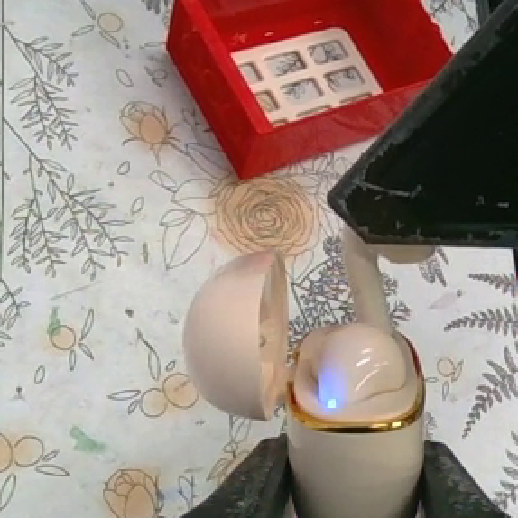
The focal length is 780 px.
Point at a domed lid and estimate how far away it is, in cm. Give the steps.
Pixel: (237, 336)
Opposite edges: (183, 334), (286, 334)
Span in pixels = 286 - 183 = 103 px
Physical span ≈ 1.6 cm
Distance from the camera = focal length · physical span / span in pixels = 780 · 1.6 / 103 = 12.1 cm
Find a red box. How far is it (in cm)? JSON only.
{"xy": [309, 56], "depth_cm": 32.8}
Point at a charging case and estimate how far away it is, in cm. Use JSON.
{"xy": [354, 462], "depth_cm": 11.7}
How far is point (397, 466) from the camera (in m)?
0.12
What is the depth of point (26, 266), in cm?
26.0
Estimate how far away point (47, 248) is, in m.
0.26
